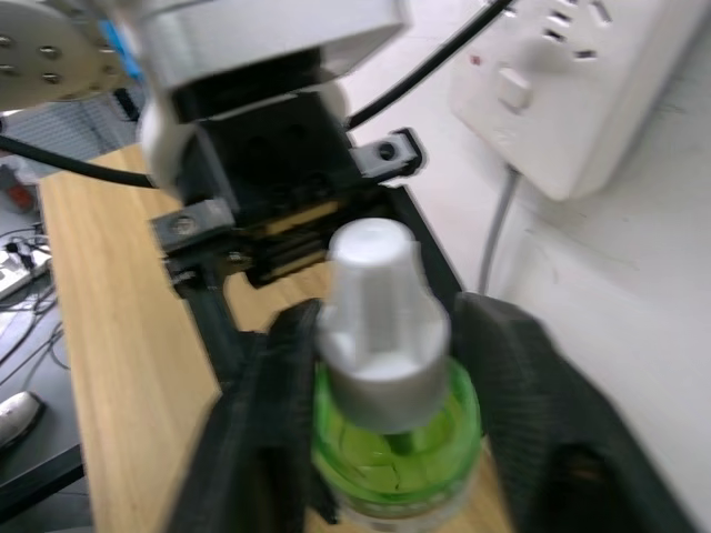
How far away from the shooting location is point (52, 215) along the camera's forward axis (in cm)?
43.4

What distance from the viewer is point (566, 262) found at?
23.7cm

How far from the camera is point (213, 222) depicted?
0.115m

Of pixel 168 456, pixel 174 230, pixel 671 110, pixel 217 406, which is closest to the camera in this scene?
pixel 217 406

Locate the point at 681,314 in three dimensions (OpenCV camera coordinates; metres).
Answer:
(0.141, 0.022, 0.188)

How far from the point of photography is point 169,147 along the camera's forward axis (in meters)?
0.124

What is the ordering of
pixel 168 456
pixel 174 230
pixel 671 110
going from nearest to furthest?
pixel 174 230 < pixel 671 110 < pixel 168 456

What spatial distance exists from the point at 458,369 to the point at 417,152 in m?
0.070

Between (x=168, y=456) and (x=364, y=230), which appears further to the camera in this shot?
(x=168, y=456)

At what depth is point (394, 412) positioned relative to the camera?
87mm

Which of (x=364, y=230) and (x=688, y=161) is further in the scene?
(x=688, y=161)

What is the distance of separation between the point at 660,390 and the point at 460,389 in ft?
0.587

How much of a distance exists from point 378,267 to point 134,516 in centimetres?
26.4

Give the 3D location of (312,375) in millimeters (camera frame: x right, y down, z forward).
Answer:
(-8, 19, 76)

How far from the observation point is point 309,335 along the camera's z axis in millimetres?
82

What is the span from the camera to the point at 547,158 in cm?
19.0

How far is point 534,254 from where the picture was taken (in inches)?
10.09

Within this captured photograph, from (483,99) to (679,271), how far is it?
114mm

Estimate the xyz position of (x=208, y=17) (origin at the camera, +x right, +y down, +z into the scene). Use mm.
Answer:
(-27, -44, 77)

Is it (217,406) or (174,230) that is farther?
(174,230)

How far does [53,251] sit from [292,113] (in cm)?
38.7

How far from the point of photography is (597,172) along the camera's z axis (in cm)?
18.3

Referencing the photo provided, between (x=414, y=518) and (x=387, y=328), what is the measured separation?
0.167 feet
